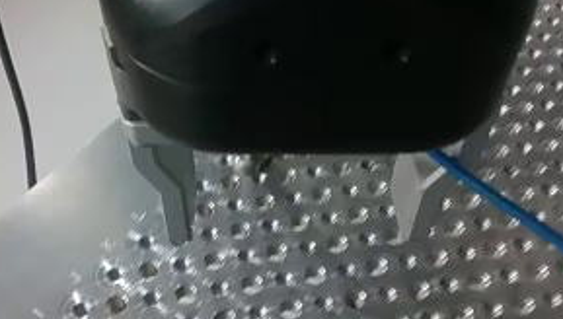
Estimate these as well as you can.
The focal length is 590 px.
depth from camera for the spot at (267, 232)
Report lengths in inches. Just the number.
10.6

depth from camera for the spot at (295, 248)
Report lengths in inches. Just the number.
10.4

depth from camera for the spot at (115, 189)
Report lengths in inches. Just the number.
10.9

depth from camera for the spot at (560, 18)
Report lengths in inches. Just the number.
15.7

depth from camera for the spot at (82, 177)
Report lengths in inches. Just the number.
11.0

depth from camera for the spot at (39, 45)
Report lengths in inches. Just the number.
54.7

